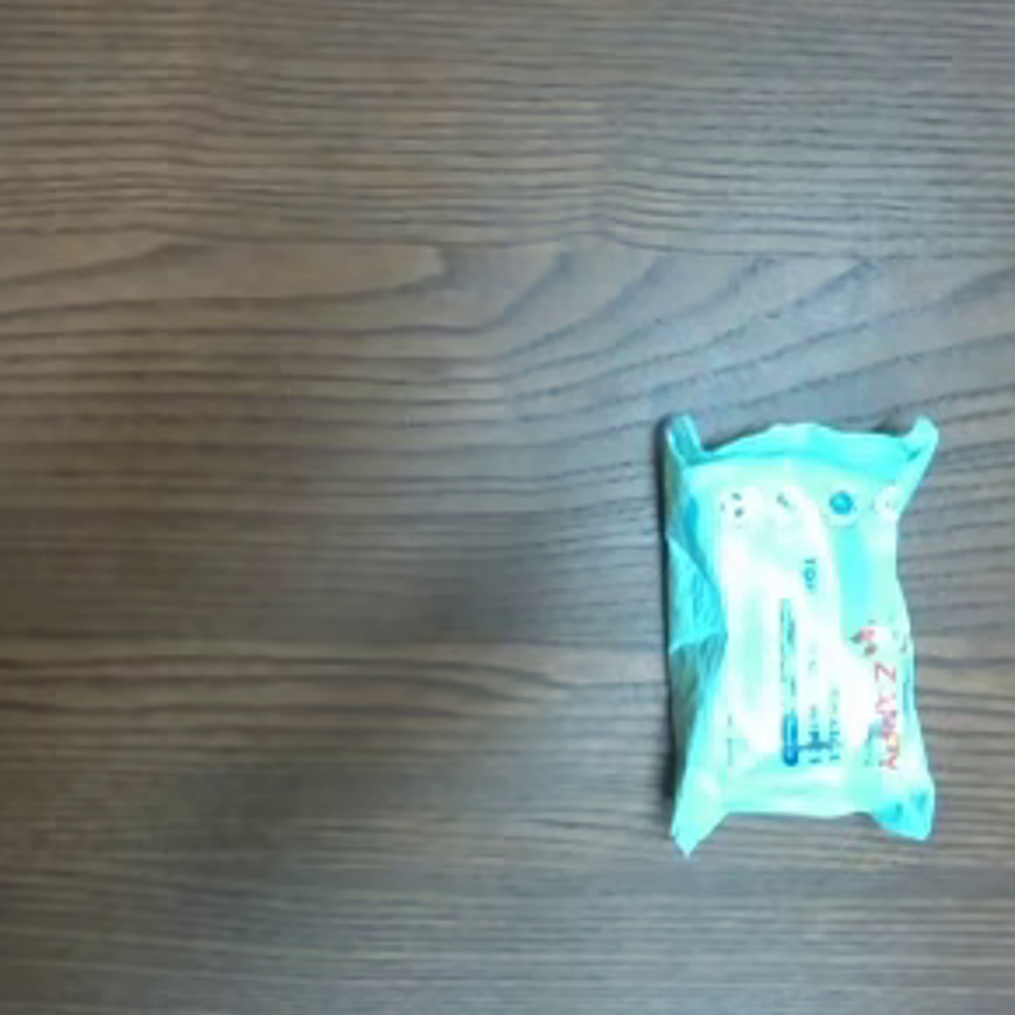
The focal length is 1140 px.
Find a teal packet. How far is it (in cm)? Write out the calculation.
Position in the image: (789, 610)
Opposite edges: (796, 814), (800, 426)
Span in pixels = √((800 − 796)² + (814 − 426)²) = 388 px
Physical span ≈ 11.5 cm
Depth = focal length × physical span ÷ span in pixels = 1140 × 11.5 ÷ 388 = 33.8 cm
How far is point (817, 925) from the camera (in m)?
0.359
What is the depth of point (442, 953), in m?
0.356
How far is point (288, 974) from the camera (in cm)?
35.5
